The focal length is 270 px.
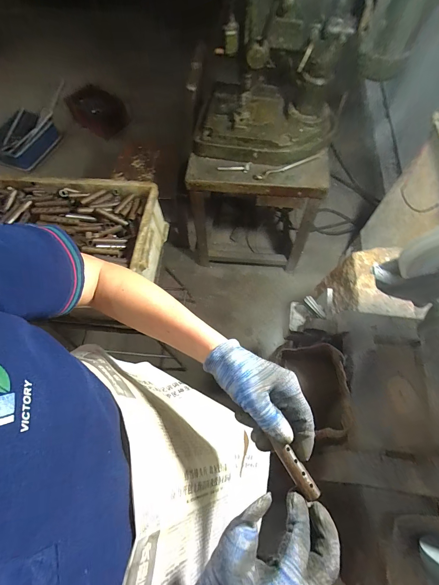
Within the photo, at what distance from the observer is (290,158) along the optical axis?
1.006 meters

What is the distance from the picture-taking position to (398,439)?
1.554 feet

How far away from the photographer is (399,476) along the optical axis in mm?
499

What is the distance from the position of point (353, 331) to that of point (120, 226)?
2.004ft

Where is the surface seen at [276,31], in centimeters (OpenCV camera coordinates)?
(15.7, -71.9, 75.6)

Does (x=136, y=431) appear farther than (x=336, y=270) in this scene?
No

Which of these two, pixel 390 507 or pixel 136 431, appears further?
pixel 390 507

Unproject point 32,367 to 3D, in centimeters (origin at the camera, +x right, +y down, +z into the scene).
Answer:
(-13.4, 5.4, 19.7)

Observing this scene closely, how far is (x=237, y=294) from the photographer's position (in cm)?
151.5

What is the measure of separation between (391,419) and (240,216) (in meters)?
1.442

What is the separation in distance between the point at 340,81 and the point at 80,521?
118.0 cm

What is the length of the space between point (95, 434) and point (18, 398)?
0.248 ft

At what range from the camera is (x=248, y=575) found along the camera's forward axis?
222 millimetres

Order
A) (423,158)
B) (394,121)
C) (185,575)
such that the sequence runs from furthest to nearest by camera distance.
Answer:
(394,121), (423,158), (185,575)

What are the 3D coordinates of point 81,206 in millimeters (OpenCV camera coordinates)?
(-338, -209, 669)

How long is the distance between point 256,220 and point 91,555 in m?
1.638

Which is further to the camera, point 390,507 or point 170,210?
point 170,210

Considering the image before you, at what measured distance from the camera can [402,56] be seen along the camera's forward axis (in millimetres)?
797

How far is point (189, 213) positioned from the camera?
1.422 meters

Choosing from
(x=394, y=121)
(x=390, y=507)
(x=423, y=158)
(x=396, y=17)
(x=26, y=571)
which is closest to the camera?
(x=26, y=571)

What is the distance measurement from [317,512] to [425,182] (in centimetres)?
104.6

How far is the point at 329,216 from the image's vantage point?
164.7 centimetres

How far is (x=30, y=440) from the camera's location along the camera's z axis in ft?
0.566
